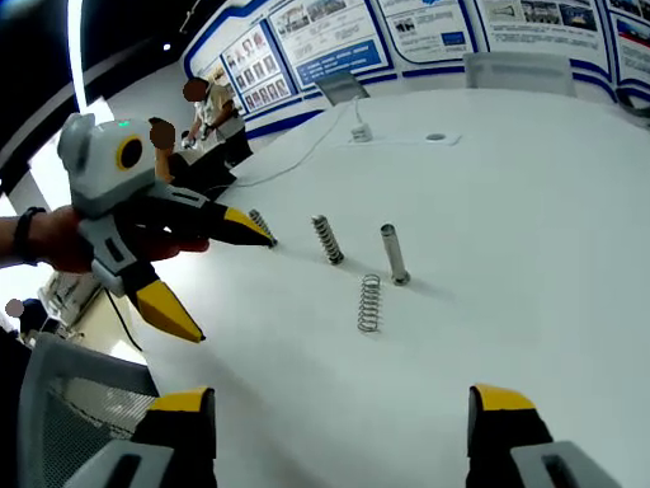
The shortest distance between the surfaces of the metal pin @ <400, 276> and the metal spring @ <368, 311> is 1.3 centimeters.
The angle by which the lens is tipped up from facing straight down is 56 deg.
